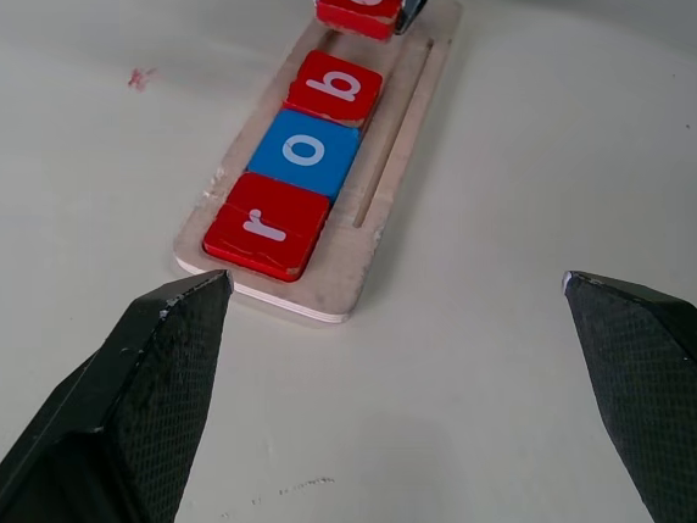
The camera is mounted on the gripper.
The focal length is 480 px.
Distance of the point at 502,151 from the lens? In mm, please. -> Its depth is about 184 millimetres.
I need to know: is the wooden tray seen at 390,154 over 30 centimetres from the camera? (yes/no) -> no
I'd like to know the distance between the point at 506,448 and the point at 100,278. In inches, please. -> Roughly 5.0 inches.
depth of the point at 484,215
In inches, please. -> That's 6.7 inches.
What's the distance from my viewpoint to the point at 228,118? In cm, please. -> The camera is 17.6 centimetres from the point at 228,118.
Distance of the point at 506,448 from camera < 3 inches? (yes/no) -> no
